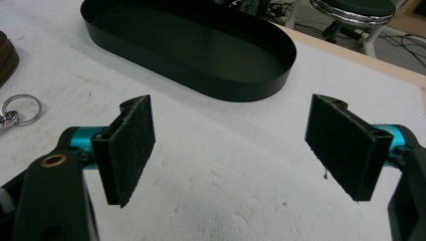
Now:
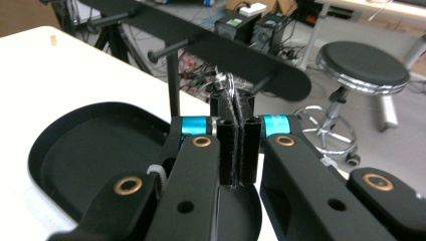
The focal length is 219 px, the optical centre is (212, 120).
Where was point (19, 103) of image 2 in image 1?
out of view
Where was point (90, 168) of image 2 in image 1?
[135, 34]
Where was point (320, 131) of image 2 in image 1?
hidden
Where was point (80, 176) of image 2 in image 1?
[127, 38]
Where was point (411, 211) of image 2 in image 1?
on the gripper
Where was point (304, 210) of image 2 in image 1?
on the gripper
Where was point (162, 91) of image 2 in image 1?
out of view
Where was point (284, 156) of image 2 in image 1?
on the gripper
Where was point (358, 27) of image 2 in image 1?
out of view
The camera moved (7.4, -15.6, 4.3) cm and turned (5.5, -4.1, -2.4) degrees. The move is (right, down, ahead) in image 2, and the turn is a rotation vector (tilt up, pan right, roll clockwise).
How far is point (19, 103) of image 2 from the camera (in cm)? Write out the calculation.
Same point in image 1: out of view, so can't triangulate
Depth by eye: about 35.1 cm
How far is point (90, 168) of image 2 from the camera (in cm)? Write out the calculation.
Same point in image 1: (135, 34)
Lens distortion: small
Without the rotation = (135, 34) rotated by (-5.5, 4.1, 2.4) degrees = (157, 56)
Shift in y = 56 - 168 = -112 px
Pixels from centre = 56 - 120 = -64 px
Depth = (focal length * move down - pixels from centre * move ahead) / shift = (219 * (-15.6) - (-64) * 4.3) / (-112) = (-3416.4 - (-275.2)) / (-112) = -3141.2 / (-112) = 28.0 cm
